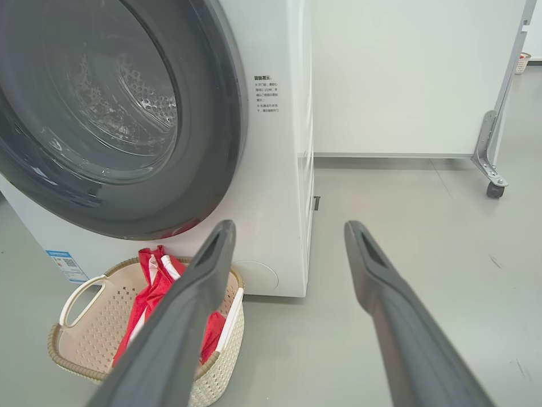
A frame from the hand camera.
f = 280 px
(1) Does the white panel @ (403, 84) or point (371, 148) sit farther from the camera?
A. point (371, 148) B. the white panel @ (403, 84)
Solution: A.
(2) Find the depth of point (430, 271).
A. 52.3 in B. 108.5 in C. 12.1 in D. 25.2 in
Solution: D.
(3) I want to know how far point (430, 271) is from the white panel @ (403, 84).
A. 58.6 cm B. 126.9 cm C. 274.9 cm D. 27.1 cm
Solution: A.
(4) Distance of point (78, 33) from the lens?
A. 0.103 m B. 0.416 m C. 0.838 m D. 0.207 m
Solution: B.
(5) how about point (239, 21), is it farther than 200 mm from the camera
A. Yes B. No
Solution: A.
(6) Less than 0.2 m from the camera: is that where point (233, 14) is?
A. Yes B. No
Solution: B.
